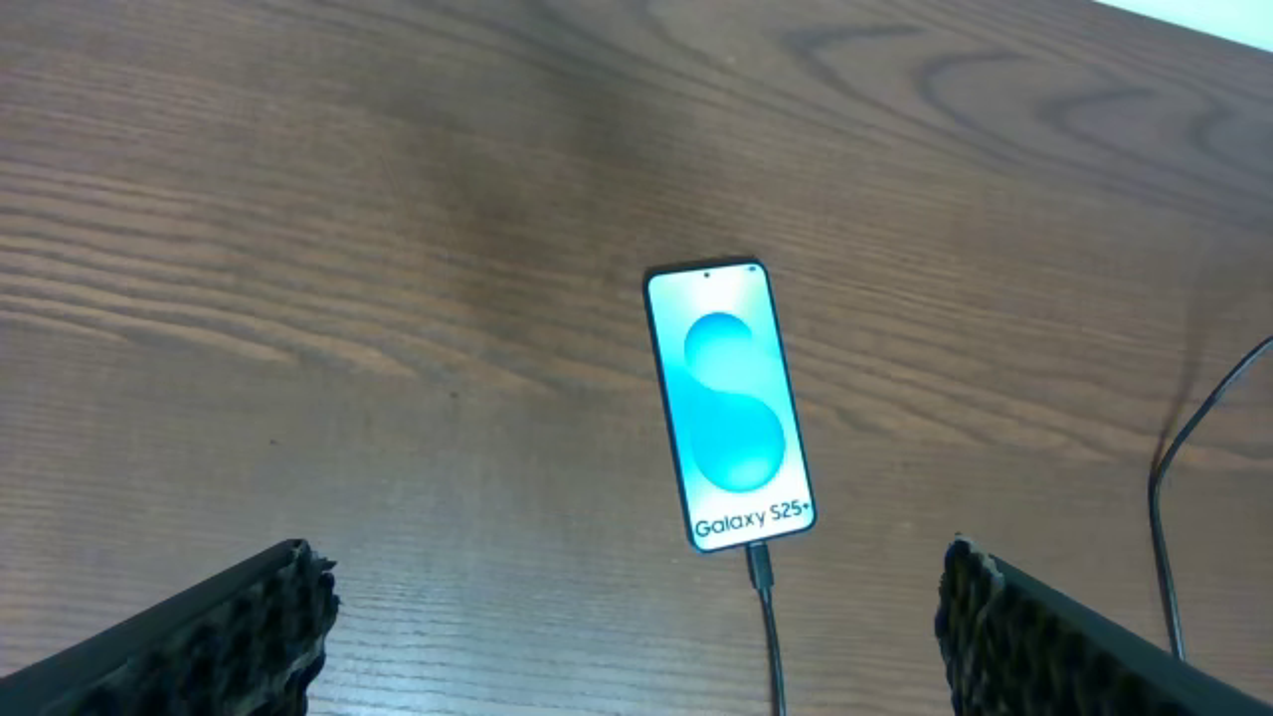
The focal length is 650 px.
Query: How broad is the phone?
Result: Roughly 0.07 meters
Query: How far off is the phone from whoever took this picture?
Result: Roughly 0.36 meters
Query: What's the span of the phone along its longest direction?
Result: Roughly 0.16 meters
